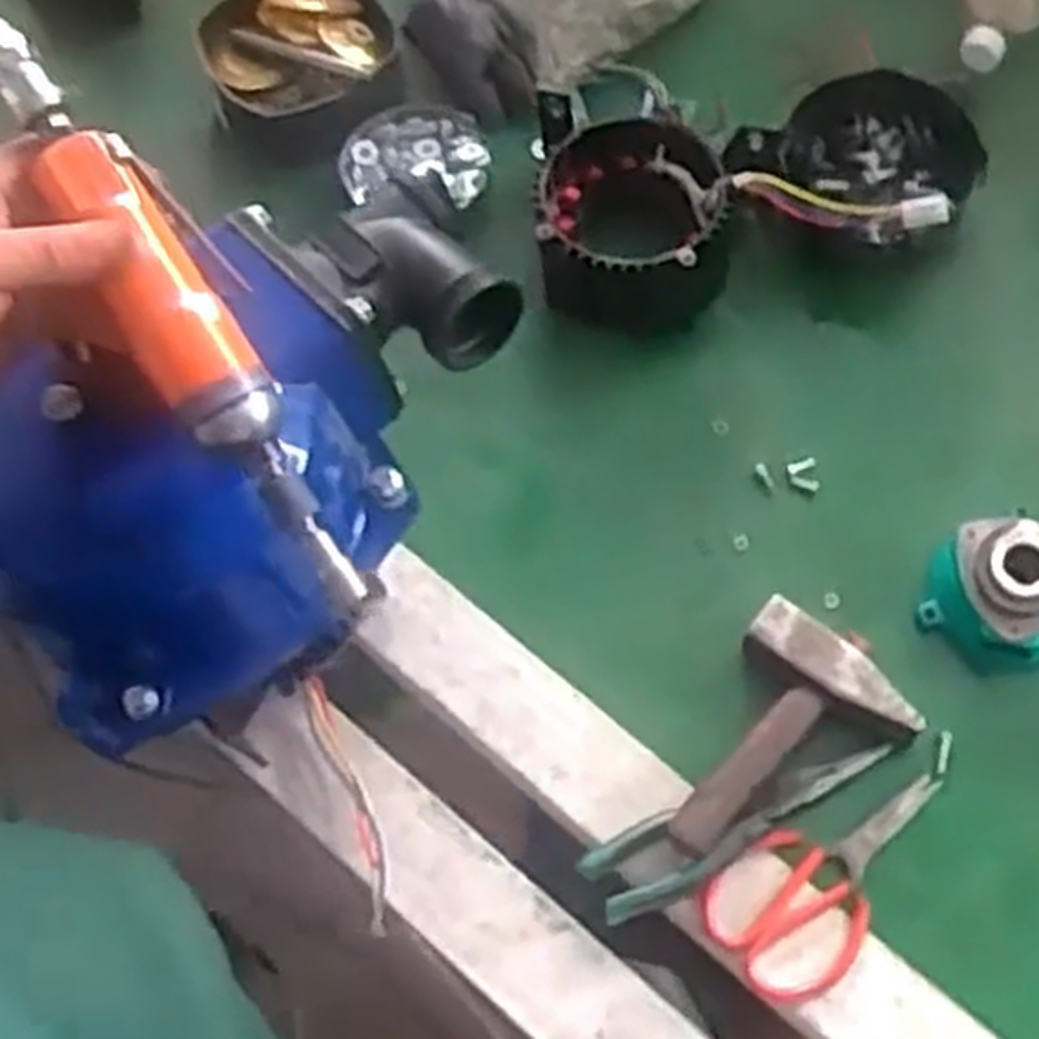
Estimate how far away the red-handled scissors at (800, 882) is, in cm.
78.8
